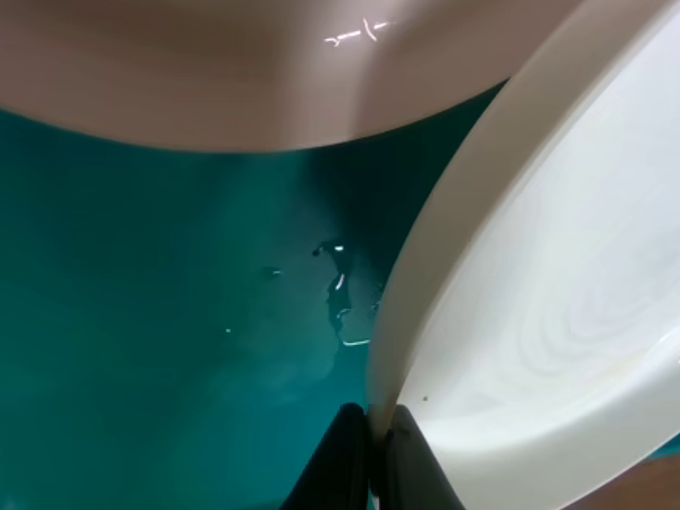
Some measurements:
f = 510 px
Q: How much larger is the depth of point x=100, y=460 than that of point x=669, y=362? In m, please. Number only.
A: 0.031
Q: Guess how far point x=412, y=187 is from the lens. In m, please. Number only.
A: 0.137
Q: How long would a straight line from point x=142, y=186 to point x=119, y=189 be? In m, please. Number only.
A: 0.006
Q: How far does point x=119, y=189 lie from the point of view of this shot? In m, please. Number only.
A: 0.128
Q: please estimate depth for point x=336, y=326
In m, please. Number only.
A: 0.162
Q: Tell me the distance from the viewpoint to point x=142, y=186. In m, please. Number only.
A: 0.128
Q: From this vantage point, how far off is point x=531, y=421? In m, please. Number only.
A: 0.142
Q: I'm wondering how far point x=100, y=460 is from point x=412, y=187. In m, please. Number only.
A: 0.147
